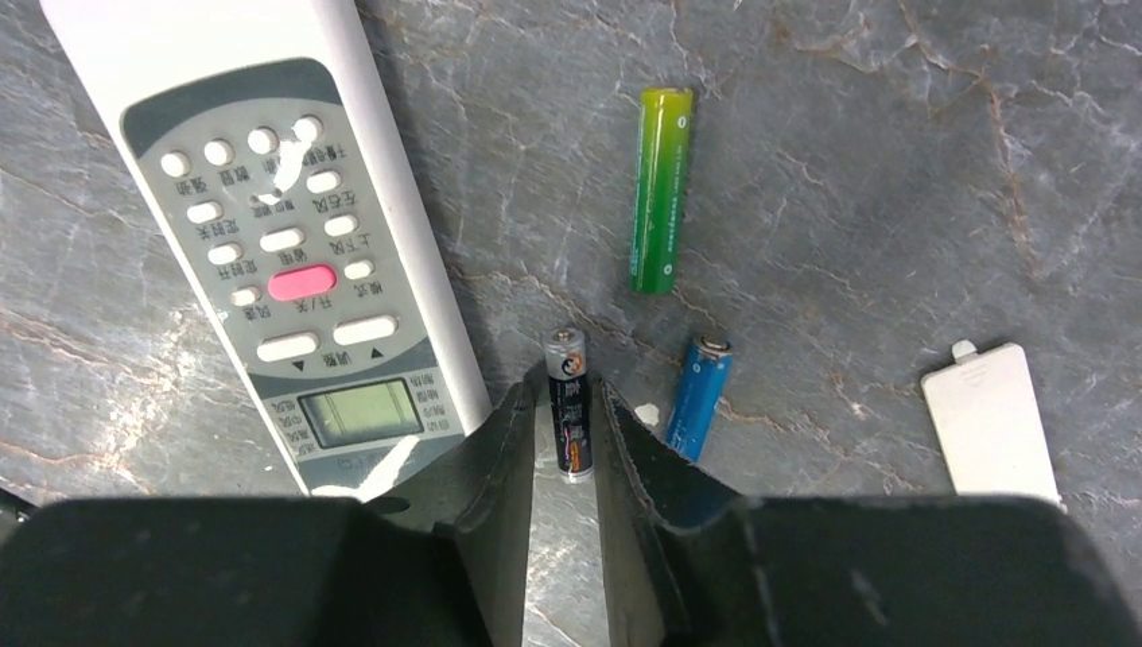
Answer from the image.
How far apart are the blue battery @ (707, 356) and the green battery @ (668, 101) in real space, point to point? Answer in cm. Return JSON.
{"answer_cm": 5.8}
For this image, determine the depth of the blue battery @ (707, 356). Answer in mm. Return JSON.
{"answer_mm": 137}
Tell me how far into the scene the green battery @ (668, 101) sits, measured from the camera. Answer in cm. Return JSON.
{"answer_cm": 11.3}
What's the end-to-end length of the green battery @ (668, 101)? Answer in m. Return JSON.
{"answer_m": 0.042}
